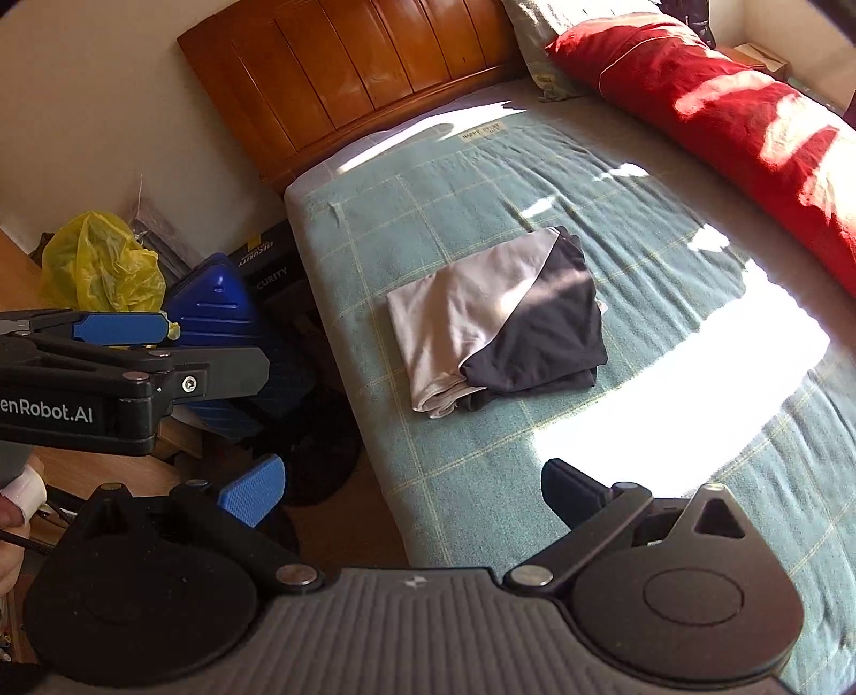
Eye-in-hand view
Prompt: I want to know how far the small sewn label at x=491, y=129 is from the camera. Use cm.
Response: 84.4cm

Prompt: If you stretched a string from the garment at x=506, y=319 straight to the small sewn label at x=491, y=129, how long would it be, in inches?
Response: 24.8in

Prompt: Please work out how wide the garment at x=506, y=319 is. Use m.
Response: 0.276m

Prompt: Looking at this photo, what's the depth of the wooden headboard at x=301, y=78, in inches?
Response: 33.0in

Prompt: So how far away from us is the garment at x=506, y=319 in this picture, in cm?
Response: 50.5cm

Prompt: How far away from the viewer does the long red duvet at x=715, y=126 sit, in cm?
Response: 49.7cm

